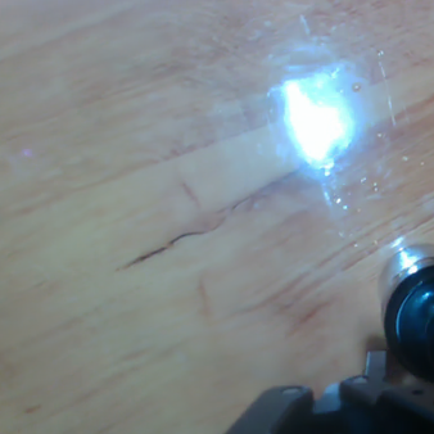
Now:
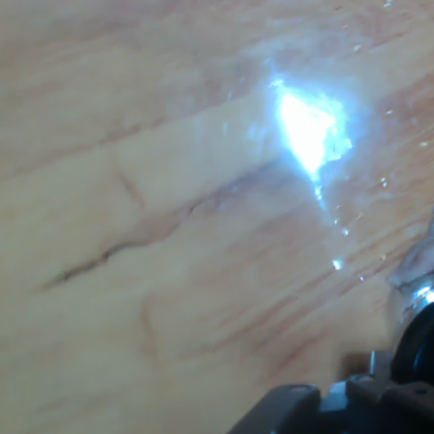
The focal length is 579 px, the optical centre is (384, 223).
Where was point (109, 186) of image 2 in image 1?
[173, 190]
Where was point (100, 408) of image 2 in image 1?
[168, 353]
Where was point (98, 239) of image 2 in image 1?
[165, 229]
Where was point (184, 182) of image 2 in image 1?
[228, 187]
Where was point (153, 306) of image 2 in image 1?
[206, 278]
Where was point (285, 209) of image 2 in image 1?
[303, 207]
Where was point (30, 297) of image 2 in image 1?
[115, 272]
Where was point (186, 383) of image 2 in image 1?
[231, 334]
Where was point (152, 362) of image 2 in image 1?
[206, 319]
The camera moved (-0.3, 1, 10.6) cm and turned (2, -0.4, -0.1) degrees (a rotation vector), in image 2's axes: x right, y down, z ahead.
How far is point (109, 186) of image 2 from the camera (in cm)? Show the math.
In image 1: (173, 190)
Lens distortion: small
With the camera's turn undone = (173, 190) rotated by (-2, 0.4, 0.1) degrees = (178, 210)
Parallax in x = 178 - 109 = 69 px
Pixels from centre = 178 - 384 = -206 px
Depth = (focal length * move right - pixels from centre * move ahead) / parallax = (579 * (-0.3) - (-206) * 10.6) / 69 = (-173.7 - (-2183.6)) / 69 = 2009.9 / 69 = 29.1 cm
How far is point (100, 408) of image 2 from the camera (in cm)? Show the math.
In image 1: (168, 353)
Lens distortion: small
With the camera's turn undone = (168, 353) rotated by (-2, 0.4, 0.1) degrees = (171, 374)
Parallax in x = 171 - 100 = 71 px
Pixels from centre = 171 - 384 = -213 px
Depth = (focal length * move right - pixels from centre * move ahead) / parallax = (579 * (-0.3) - (-213) * 10.6) / 71 = (-173.7 - (-2257.8)) / 71 = 2084.1 / 71 = 29.4 cm
